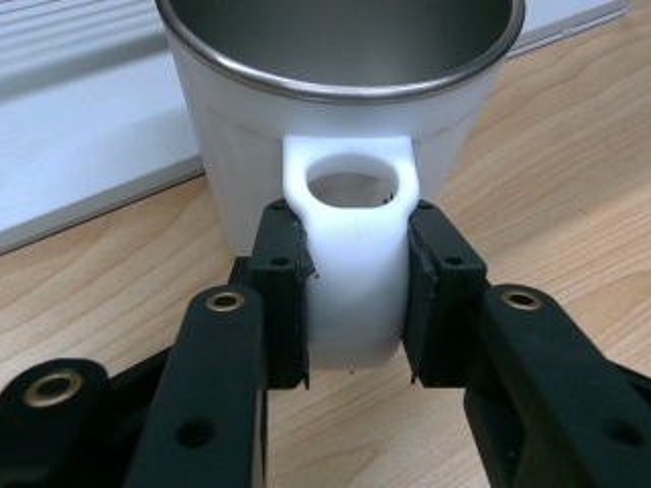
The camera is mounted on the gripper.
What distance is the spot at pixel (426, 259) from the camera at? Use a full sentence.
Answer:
The camera is separated from the spot at pixel (426, 259) by 7.8 cm.
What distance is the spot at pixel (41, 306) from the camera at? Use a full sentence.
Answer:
The camera is separated from the spot at pixel (41, 306) by 16.1 cm.
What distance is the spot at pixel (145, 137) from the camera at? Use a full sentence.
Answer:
The camera is separated from the spot at pixel (145, 137) by 19.1 cm.
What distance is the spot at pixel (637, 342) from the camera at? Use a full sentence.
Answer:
The camera is separated from the spot at pixel (637, 342) by 17.1 cm.
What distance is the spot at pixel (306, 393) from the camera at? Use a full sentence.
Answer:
The camera is separated from the spot at pixel (306, 393) by 15.2 cm.
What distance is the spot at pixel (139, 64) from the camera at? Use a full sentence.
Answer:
The camera is separated from the spot at pixel (139, 64) by 21.5 cm.
